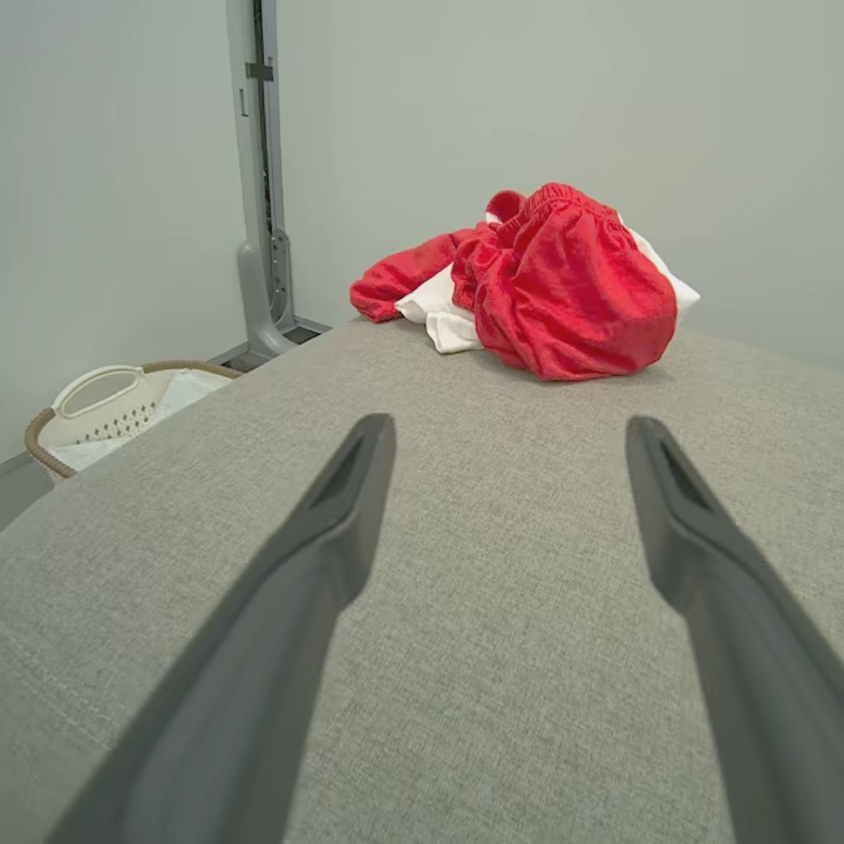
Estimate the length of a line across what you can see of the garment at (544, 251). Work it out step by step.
Actual span ~ 12.2 cm
Edge pixels: (497, 353), (574, 188)
Span in pixels = sqrt((574 - 497)**2 + (353 - 188)**2) = 182 px
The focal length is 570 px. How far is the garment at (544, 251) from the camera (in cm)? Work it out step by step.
Depth = focal length * actual span / span in pixels = 570 * 12.2 / 182 = 38.2 cm
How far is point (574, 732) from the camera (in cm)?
20.8
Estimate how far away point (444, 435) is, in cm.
33.1
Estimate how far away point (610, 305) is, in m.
0.375
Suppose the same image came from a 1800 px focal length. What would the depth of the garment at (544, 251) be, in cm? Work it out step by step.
Depth = focal length * actual span / span in pixels = 1800 * 12.2 / 182 = 120.7 cm
